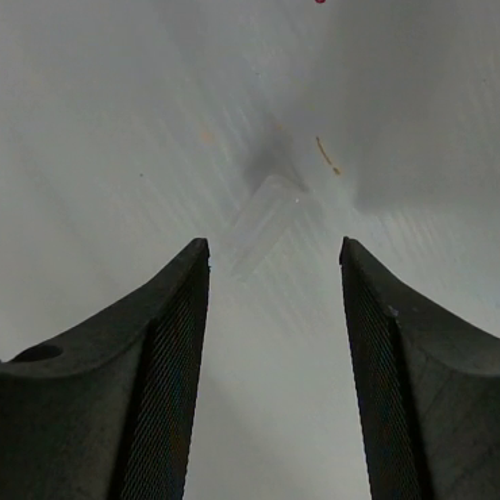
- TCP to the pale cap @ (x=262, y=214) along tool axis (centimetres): 2.2
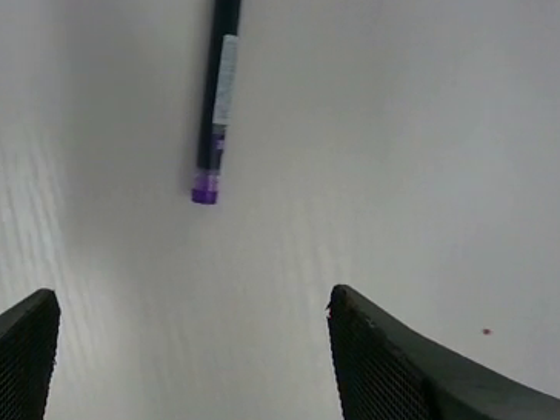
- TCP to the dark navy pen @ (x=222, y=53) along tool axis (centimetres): 9.3
